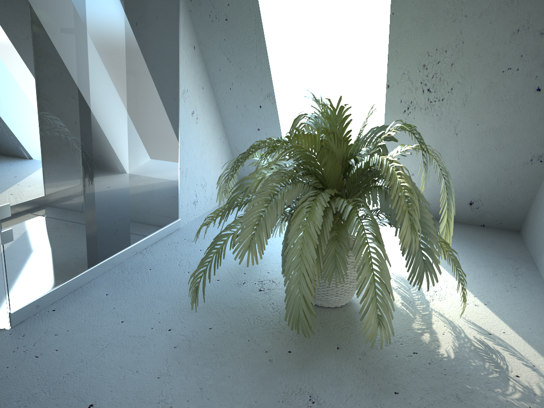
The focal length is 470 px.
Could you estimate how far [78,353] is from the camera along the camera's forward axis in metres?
1.61

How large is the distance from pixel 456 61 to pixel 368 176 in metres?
0.96

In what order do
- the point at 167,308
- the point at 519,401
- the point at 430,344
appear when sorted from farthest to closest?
the point at 167,308
the point at 430,344
the point at 519,401

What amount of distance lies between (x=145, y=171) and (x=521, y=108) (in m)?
1.97

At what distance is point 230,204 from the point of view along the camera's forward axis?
181 cm

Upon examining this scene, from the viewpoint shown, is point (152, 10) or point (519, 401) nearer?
point (519, 401)

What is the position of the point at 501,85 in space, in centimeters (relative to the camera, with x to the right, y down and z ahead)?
(116, -60, 238)

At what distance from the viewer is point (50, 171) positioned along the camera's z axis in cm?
180

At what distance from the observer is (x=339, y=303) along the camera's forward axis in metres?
1.99

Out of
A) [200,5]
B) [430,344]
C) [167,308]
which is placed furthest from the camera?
[200,5]

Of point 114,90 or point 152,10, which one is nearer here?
point 114,90

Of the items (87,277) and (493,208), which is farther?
(493,208)

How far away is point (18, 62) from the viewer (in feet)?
5.23

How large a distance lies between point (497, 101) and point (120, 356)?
2.16m

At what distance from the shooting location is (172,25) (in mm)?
2457

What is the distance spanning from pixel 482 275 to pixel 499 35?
1.18 m

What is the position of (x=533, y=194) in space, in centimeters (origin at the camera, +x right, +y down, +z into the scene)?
(160, -6, 289)

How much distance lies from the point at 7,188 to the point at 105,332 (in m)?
0.62

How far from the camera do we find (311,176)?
1.87 m

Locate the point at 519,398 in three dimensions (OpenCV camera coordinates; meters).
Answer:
(0.80, 0.63, 1.52)

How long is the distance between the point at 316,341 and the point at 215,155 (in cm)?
175

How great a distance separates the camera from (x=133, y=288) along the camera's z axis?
2.08 meters

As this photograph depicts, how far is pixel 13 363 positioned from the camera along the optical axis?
1535 mm
